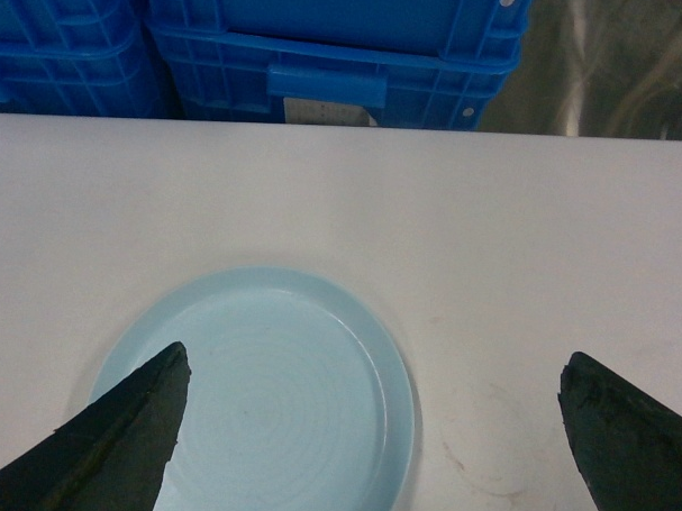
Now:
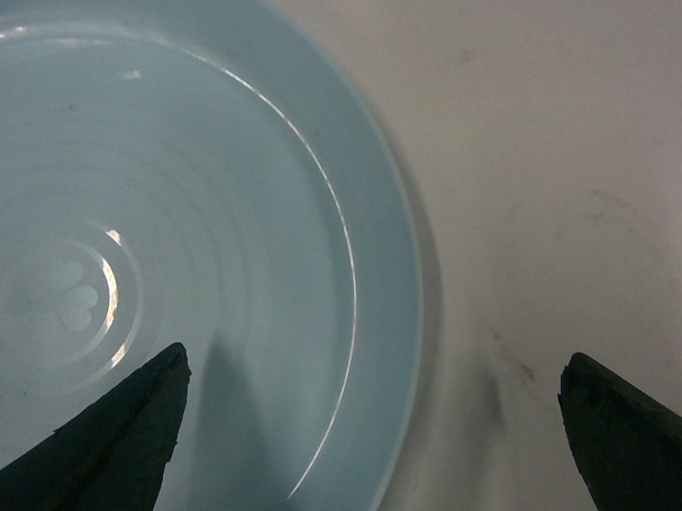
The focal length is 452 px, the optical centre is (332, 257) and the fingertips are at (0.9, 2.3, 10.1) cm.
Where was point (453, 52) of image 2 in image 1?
[429, 317]
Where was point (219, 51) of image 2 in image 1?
[330, 308]
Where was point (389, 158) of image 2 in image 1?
[401, 363]
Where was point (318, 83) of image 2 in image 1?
[372, 331]
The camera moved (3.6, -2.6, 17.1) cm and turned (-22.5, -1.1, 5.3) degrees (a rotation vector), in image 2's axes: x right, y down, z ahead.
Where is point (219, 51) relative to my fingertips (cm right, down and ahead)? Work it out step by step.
In image 1: (330, 308)
Lens distortion: small
Without the rotation = (330, 308) rotated by (22.5, 1.1, -5.3) degrees = (335, 127)
Parallax in x = 335 - 219 = 116 px
Pixels from centre = 335 - 332 = 3 px
Depth = (focal length * move right - pixels from centre * move ahead) / parallax = (452 * 3.6 - 3 * 17.1) / 116 = (1627.2 - 51.3) / 116 = 1575.9 / 116 = 13.6 cm
Right of the camera = (x - centre x) * depth / focal length = (219 - 332) * 13.6 / 452 = -3.4 cm
Down from the camera = (y - centre y) * depth / focal length = (51 - 257) * 13.6 / 452 = -6.2 cm
From the fingertips = (right, down, depth) - fingertips = (-3.4, -6.2, 13.6) - (0.9, 2.3, 10.1) = (-4.3, -8.5, 3.5) cm
If I closed now, would that point be between the fingertips? no
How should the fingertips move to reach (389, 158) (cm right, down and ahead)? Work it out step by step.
In image 1: (401, 363)
Lens distortion: small, but the parallax is too slight for a reliable depth
Estimated depth: about 12.4 cm
Right of the camera = (x - centre x) * depth / focal length = (389 - 332) * 12.4 / 452 = 1.6 cm
Down from the camera = (y - centre y) * depth / focal length = (158 - 257) * 12.4 / 452 = -2.7 cm
From the fingertips = (right, down, depth) - fingertips = (1.6, -2.7, 12.4) - (0.9, 2.3, 10.1) = (0.7, -5.0, 2.3) cm
If I closed now, would that point be between the fingertips? no
